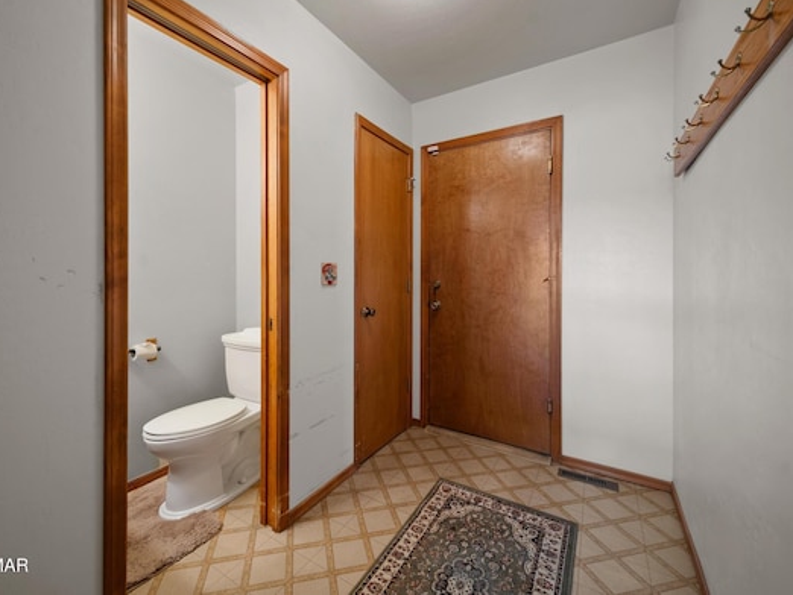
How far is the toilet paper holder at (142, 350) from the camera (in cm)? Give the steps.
Edges: (128, 349), (161, 349)
True span ≈ 19.1 cm
Span in the image = 161 − 128 = 33 px
Focal length ≈ 340 px
Depth = focal length × true span ÷ span in the image = 340 × 19.1 ÷ 33 = 196.8 cm
